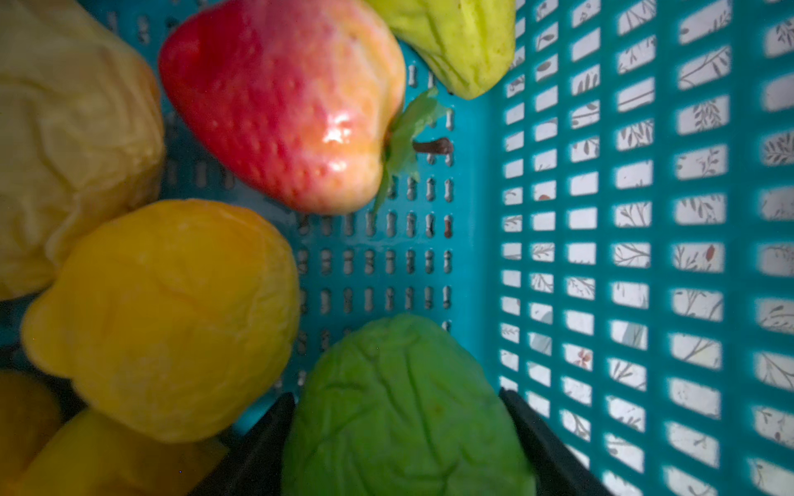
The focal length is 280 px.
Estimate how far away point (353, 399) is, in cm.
6.6
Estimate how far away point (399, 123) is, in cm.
8.1
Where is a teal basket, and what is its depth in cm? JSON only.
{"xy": [591, 243], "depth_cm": 8.8}
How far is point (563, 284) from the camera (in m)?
0.096
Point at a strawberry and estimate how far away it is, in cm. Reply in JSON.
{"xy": [282, 76], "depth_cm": 6.5}
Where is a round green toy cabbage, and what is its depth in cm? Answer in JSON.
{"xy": [403, 424], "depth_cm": 6.1}
